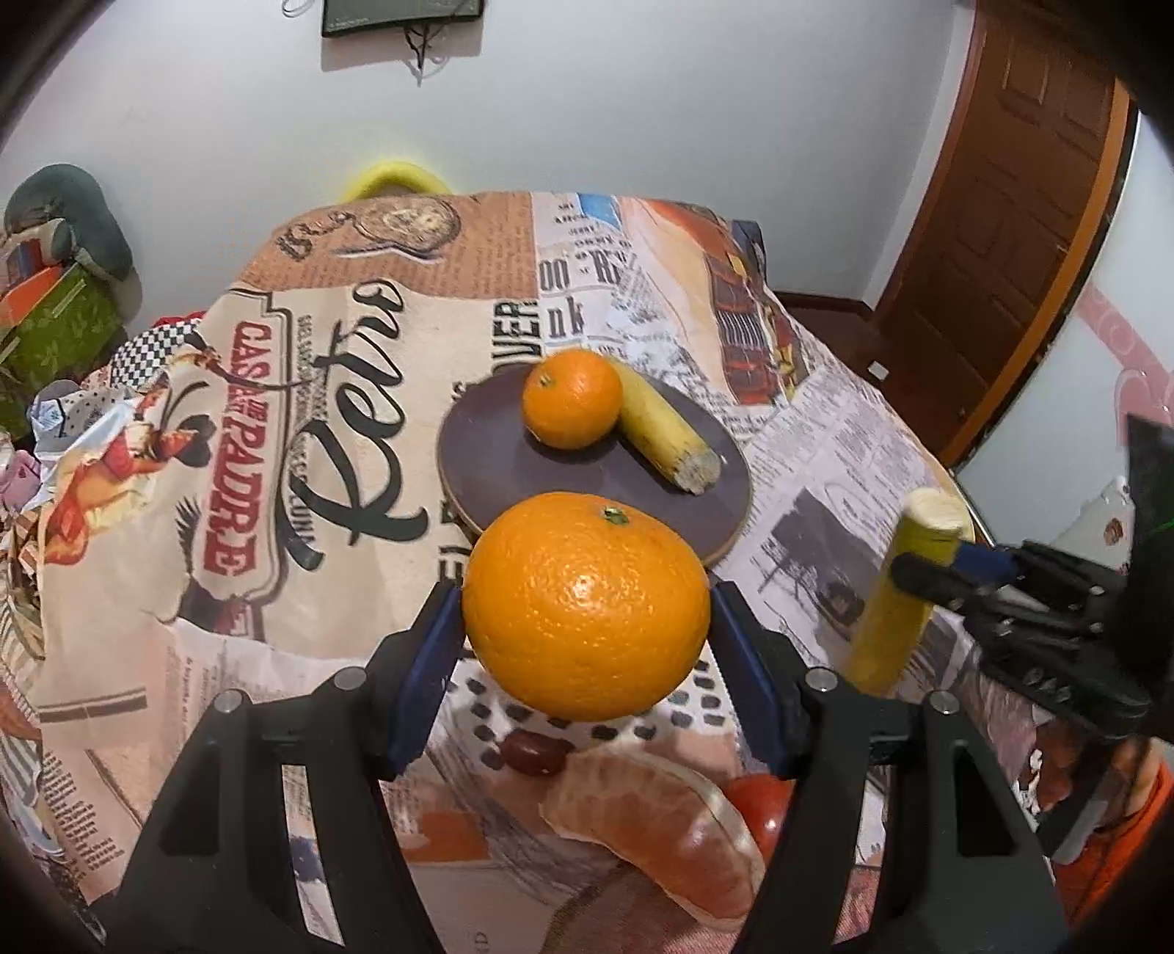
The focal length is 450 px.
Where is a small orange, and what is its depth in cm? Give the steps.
Pixel: (572, 395)
Endpoints: (532, 432), (610, 365)
Size in the image = √((610 − 532)² + (432 − 365)²) = 103 px
Physical size ≈ 6.2 cm
Depth = focal length × physical size / size in the image = 450 × 6.2 / 103 = 27.1 cm
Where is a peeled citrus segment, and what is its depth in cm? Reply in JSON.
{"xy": [662, 816], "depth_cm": 12.6}
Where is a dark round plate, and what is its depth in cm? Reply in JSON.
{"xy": [491, 461], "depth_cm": 26.3}
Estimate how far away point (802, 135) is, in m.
1.12
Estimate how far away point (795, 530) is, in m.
0.28
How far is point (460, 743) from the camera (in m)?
0.17
